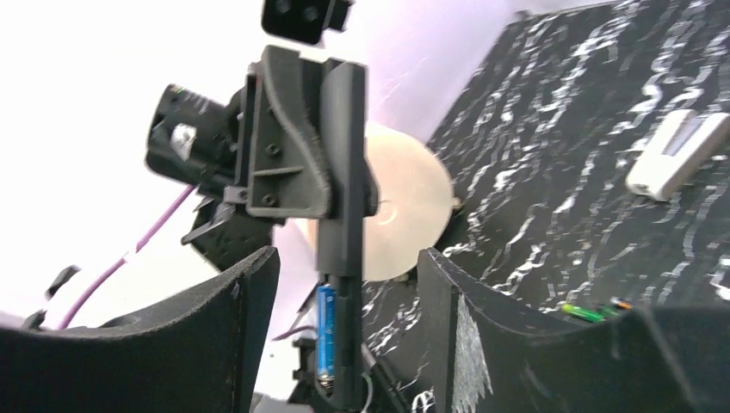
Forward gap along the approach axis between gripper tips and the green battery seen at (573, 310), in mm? 93
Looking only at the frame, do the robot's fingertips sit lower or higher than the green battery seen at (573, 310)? Higher.
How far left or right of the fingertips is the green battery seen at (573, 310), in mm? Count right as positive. +239
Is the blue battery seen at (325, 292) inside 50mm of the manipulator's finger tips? Yes.
